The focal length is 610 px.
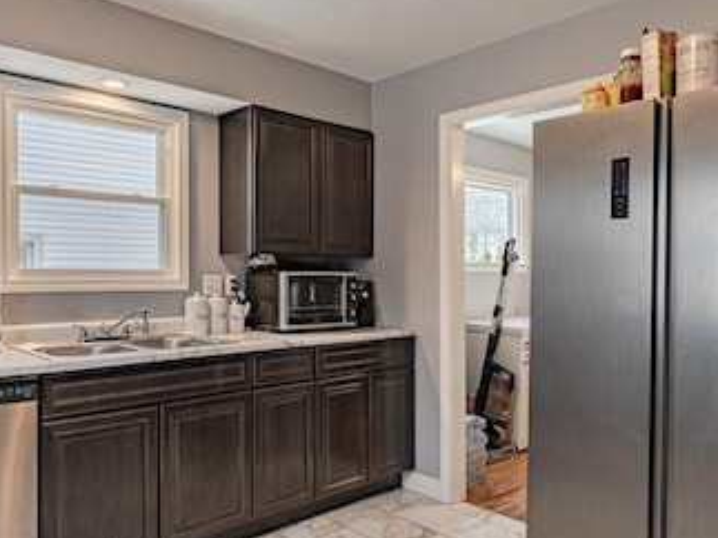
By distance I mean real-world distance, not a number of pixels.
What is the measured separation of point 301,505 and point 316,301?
111cm

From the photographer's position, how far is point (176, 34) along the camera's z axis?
294 cm

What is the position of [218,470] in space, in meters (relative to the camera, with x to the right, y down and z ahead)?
(-0.65, 0.92, 2.70)

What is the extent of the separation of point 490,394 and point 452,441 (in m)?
1.32

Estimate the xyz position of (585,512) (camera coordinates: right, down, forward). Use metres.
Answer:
(0.76, 0.85, 2.25)

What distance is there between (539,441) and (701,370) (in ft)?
1.97

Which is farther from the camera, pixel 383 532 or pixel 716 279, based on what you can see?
pixel 383 532

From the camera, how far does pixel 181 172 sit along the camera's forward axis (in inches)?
128

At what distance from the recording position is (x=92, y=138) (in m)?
2.93

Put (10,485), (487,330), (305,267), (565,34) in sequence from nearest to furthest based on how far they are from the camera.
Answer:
(10,485) < (565,34) < (305,267) < (487,330)

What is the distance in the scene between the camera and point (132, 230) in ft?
10.2

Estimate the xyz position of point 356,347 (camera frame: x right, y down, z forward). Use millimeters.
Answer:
(-39, 441, 3421)

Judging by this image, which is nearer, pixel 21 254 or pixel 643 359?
pixel 643 359

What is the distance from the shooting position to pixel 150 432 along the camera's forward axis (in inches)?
95.9

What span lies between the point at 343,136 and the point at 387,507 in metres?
2.18

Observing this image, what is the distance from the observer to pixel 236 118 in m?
3.35

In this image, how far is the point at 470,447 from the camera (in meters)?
3.93

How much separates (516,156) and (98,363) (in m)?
4.66

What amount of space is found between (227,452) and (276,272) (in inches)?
41.5

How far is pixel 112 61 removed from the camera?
2.67 metres

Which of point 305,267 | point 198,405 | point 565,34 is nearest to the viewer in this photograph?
point 198,405

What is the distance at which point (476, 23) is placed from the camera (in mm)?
3169

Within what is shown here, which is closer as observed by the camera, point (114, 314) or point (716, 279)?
point (716, 279)
